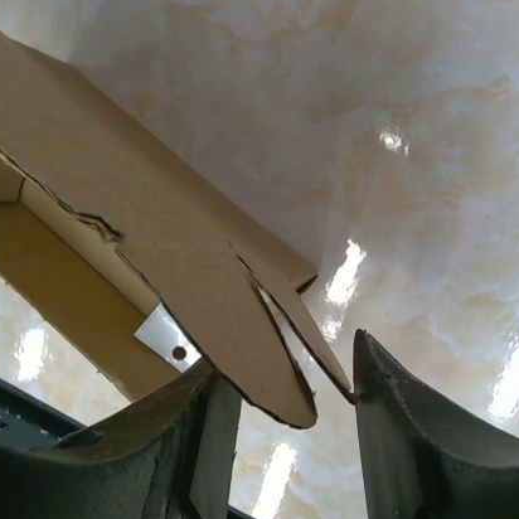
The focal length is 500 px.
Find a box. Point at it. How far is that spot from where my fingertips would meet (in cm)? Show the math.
Where the fingertips would meet: at (298, 343), depth ≈ 14.9 cm
Box: at (15, 202), depth ≈ 29.2 cm
Ahead = object depth - fingertip depth = 29.2 - 14.9 = 14.3 cm
Right of the fingertips ≈ -17.2 cm
Down from the fingertips ≈ -6.4 cm
Total distance = sqrt(ahead^2 + right^2 + down^2) = sqrt(14.3^2 + (-17.2)^2 + (-6.4)^2) = 23.3 cm
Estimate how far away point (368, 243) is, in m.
0.24
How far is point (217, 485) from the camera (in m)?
0.10
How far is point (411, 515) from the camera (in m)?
0.07
